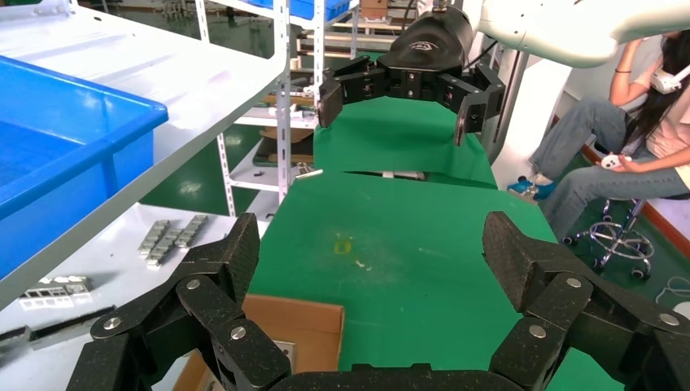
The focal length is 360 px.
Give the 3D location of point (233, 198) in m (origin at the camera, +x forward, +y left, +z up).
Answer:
(2.277, 0.719, 0.010)

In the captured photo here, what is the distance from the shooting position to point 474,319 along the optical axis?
1.882ft

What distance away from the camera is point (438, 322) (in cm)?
56.6

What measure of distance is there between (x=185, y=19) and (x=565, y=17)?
5.467 meters

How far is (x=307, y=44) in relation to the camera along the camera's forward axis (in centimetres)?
269.5

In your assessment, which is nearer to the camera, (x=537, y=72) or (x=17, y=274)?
(x=17, y=274)

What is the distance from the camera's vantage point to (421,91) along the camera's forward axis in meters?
0.321

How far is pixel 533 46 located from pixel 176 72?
0.603 m

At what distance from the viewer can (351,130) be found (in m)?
1.471

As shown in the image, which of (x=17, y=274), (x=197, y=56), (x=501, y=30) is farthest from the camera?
(x=197, y=56)

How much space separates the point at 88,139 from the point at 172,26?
5.079 m

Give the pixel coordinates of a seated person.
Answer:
(635, 138)

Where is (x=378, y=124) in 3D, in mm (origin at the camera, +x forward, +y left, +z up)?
(1444, -134, 308)

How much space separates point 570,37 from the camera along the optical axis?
529 millimetres

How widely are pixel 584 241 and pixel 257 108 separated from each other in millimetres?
2212

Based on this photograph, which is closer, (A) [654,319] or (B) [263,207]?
(A) [654,319]

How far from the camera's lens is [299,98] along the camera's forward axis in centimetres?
172.9

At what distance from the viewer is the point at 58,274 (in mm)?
743
